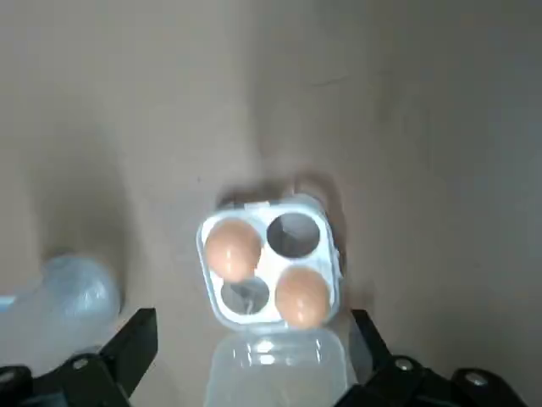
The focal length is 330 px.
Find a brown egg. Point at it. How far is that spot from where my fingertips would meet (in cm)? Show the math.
Where the fingertips would meet: at (255, 315), depth ≈ 15.6 cm
Brown egg: at (301, 296), depth ≈ 23.9 cm
Ahead = object depth - fingertip depth = 23.9 - 15.6 = 8.3 cm
Right of the fingertips ≈ 3.0 cm
Down from the fingertips ≈ 1.3 cm
Total distance = √(ahead² + right² + down²) = √(8.3² + 3.0² + 1.3²) = 8.9 cm
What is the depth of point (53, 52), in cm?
25.7
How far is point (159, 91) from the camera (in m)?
0.256
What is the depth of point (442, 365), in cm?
30.0
